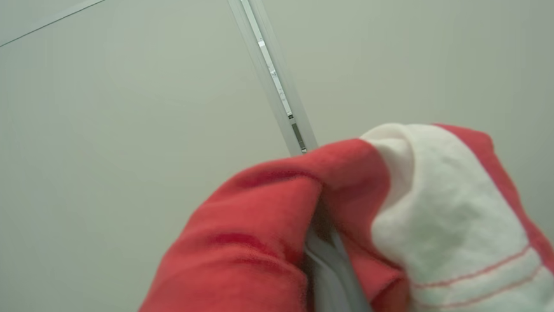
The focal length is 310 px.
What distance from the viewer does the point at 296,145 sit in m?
0.88

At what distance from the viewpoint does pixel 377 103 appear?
87.0 cm

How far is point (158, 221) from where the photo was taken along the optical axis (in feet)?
2.82

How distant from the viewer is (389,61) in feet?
2.86

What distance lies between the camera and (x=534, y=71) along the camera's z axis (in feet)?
2.85

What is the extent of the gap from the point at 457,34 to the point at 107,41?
0.97 meters

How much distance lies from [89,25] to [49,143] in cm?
33.8

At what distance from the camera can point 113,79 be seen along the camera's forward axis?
863 mm

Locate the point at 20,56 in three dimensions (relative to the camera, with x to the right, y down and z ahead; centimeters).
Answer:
(-69.4, -26.9, 85.2)

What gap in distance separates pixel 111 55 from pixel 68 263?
22.88 inches

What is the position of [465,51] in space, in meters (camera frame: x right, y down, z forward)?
(0.529, -0.292, 0.869)

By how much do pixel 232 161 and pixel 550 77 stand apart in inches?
37.19

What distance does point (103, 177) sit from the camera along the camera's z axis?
2.809ft

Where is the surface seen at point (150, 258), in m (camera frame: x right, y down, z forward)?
(-0.351, 0.286, 0.855)

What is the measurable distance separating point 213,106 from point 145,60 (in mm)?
219

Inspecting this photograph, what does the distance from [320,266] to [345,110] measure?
832mm

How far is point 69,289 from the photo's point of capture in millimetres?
845

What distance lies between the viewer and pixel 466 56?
869mm
